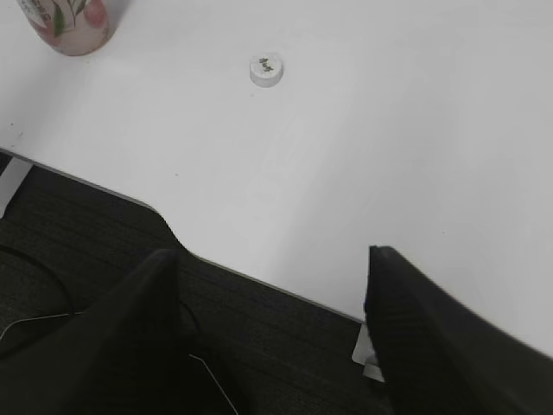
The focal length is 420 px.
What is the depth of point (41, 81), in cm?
38.3
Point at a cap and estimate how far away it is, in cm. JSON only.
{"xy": [266, 68], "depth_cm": 37.3}
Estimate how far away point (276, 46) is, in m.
0.390
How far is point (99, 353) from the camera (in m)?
0.072
